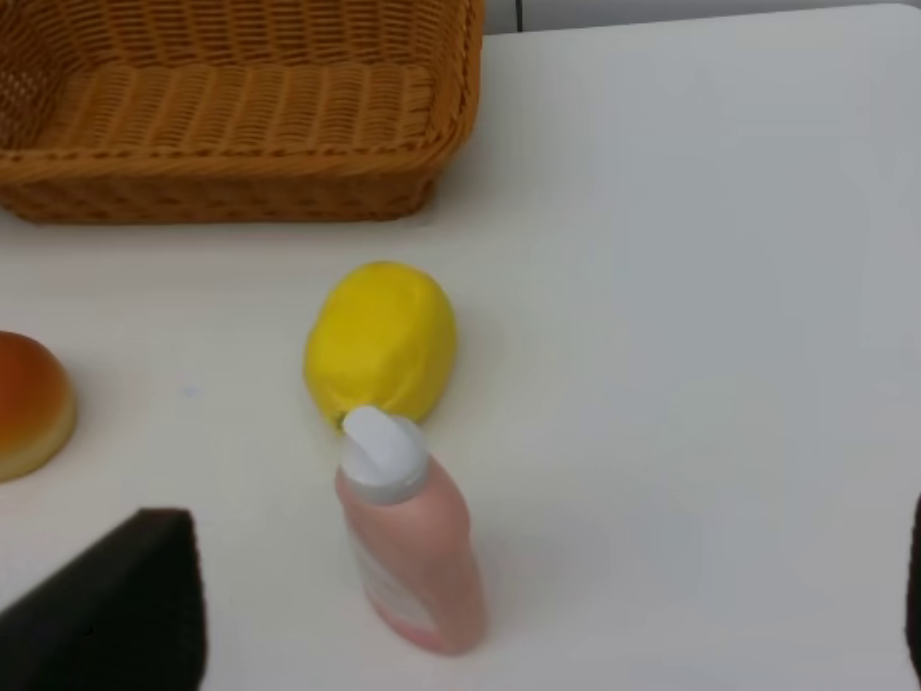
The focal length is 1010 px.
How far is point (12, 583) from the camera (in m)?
0.423
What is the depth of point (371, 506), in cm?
33.0
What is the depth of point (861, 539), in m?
0.430
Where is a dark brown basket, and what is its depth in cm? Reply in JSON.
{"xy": [164, 94], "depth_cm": 65.0}
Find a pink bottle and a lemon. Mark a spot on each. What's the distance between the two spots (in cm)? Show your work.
Pink bottle: pixel (406, 508), depth ≈ 33.1 cm
Lemon: pixel (382, 332), depth ≈ 44.0 cm
Gap in the image plane ≈ 5.7 cm
Depth gap = 44.0 − 33.1 = 10.9 cm
Total distance = √(gap in the image plane² + depth gap²) = √(5.7² + 10.9²) = 12.3 cm
